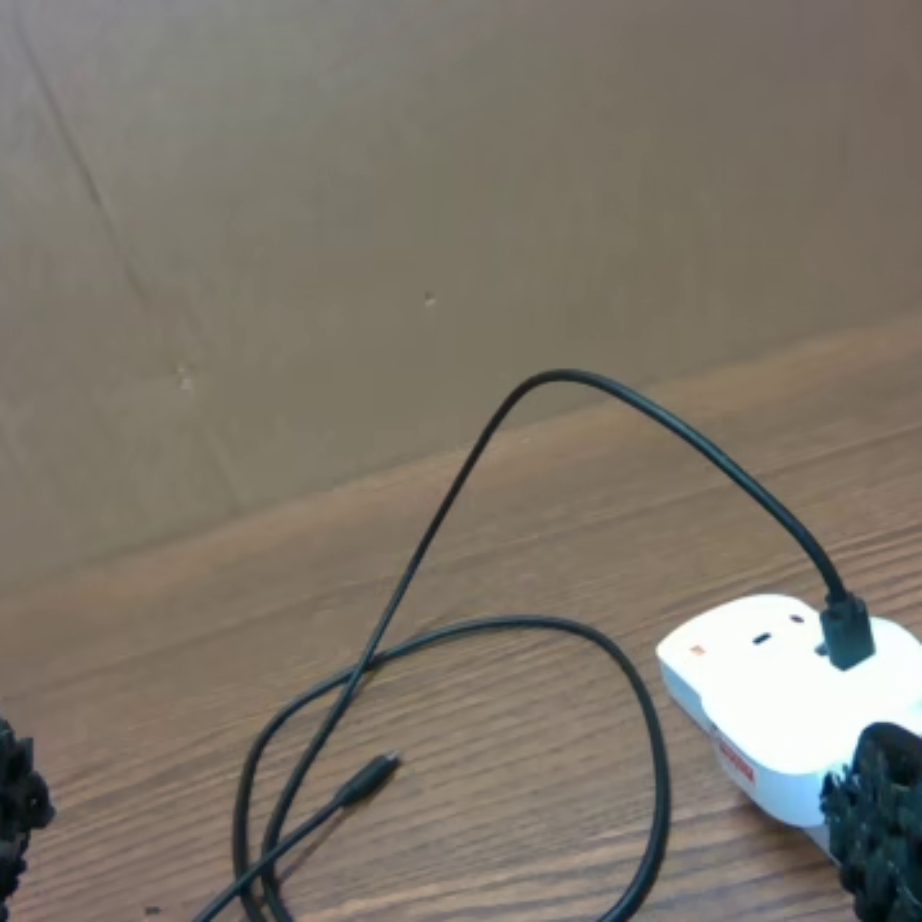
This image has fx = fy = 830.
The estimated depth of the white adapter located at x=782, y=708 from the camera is 261 mm.
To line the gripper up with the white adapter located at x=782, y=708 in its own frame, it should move 105 mm right and 109 mm down.
